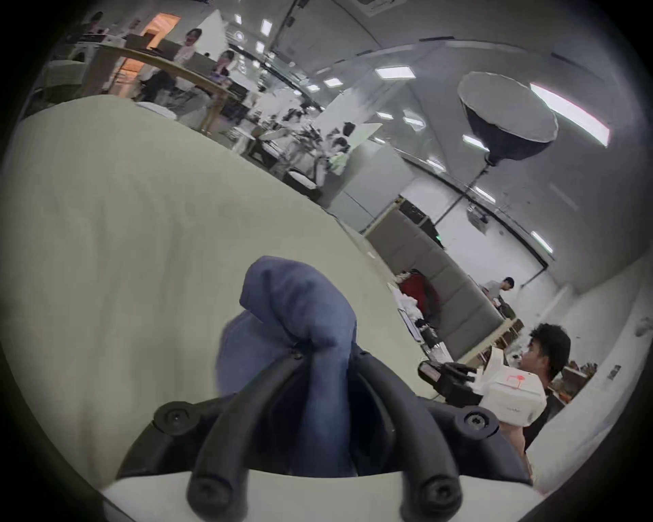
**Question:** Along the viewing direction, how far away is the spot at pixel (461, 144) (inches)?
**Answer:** Approximately 206 inches.

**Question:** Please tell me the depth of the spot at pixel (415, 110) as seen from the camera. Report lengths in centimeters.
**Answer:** Maybe 535 centimeters.

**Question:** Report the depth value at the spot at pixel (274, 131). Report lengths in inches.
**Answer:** It's 116 inches away.

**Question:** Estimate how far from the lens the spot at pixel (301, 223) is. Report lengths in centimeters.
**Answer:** Around 73 centimeters.

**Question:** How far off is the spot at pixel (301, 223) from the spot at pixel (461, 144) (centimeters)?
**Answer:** Looks like 803 centimeters.

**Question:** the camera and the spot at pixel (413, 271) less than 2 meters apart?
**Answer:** yes

